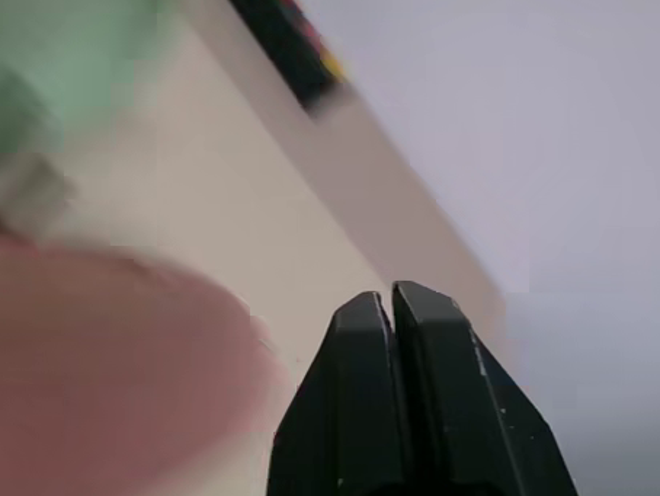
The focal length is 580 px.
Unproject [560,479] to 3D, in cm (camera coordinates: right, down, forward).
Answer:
(2.5, 2.5, 6.0)

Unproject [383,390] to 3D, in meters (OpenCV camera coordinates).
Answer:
(0.006, 0.017, 0.067)

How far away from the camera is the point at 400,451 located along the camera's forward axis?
6.0 cm

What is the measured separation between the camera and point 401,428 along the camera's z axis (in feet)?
0.225

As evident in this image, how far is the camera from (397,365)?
7.8cm

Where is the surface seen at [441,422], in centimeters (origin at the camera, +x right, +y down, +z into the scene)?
(1.2, 1.9, 6.2)

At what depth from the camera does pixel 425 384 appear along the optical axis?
0.067m

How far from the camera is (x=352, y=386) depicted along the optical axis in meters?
0.067

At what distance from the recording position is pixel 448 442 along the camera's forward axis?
60 millimetres

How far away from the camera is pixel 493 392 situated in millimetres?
67

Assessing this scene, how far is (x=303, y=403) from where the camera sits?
0.226 feet

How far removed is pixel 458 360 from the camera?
2.73 inches
